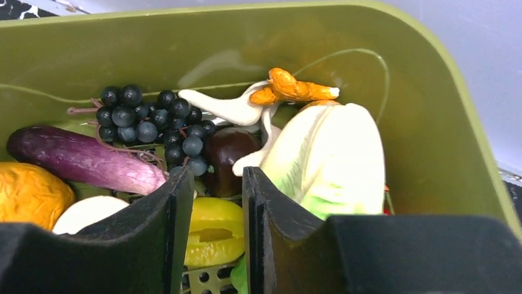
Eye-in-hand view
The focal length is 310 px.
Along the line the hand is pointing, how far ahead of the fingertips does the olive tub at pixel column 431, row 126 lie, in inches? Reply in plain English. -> Depth-wise, along the approach, the olive tub at pixel column 431, row 126 lies in front of the fingers by 2.8 inches.
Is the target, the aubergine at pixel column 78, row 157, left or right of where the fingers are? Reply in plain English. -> To reach the aubergine at pixel column 78, row 157, the hand has to go left.
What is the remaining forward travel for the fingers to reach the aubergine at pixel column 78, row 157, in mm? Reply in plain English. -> The forward distance from the fingertips along the gripper's pointing direction to the aubergine at pixel column 78, row 157 is 76 millimeters.
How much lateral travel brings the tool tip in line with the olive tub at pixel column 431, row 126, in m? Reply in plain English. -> To be in line with the olive tub at pixel column 431, row 126, the fingertips should slide 0.162 meters right.
